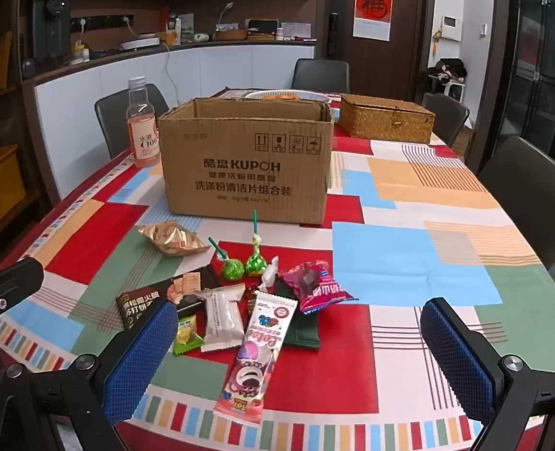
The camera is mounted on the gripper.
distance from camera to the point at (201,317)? ~28.6 cm
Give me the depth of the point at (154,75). ~146.3 cm
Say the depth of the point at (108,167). ~59.3 cm
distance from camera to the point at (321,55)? ~214.4 cm
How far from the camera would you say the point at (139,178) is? ~54.7 cm
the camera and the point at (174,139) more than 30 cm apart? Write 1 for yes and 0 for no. 1
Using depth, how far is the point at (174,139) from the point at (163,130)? ~2.0 cm
